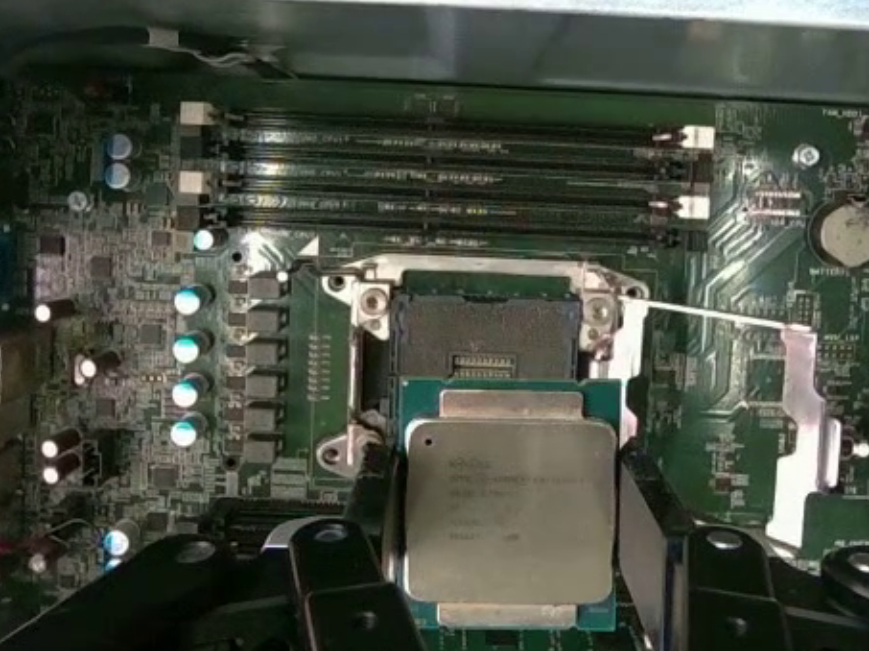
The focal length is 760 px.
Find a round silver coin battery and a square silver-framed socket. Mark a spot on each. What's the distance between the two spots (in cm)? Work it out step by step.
Round silver coin battery: pixel (848, 233), depth ≈ 23.6 cm
Square silver-framed socket: pixel (480, 338), depth ≈ 24.0 cm
Difference in the image plane ≈ 12.0 cm
Depth difference = 24.0 − 23.6 = 0.4 cm
Straight-line distance = √(difference in the image plane² + depth difference²) = √(12.0² + 0.4²) = 12.0 cm
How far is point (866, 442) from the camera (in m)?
0.234
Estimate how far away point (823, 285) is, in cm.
24.3
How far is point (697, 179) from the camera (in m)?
0.226
